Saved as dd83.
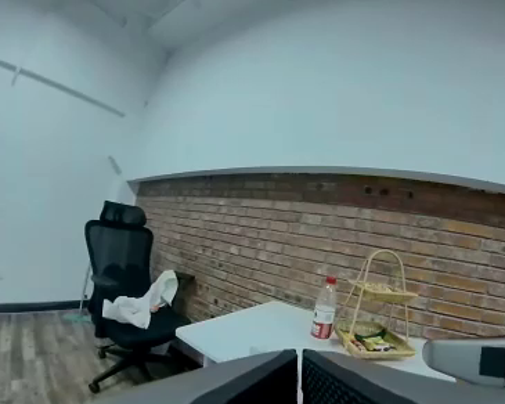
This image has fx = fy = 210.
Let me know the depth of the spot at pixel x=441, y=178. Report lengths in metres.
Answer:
0.62
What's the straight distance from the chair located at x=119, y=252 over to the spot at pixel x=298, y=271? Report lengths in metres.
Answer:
1.20
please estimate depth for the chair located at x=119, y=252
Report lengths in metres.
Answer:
1.34
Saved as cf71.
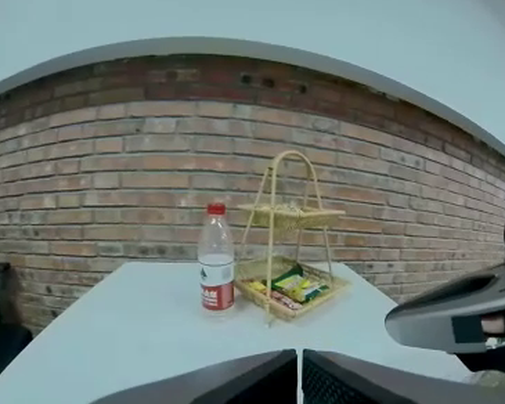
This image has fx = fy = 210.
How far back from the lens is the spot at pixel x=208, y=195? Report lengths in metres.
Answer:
0.69
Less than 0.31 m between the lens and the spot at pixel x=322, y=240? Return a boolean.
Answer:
false
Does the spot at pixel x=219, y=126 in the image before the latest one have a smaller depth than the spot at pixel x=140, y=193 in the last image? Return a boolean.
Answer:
false
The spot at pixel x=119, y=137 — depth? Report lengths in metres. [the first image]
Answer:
2.24
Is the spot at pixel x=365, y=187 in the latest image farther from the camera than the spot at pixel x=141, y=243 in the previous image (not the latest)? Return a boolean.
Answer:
false
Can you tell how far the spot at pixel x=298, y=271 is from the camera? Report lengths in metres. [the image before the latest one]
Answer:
0.97
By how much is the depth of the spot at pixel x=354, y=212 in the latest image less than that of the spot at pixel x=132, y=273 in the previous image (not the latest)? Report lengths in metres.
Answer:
0.64
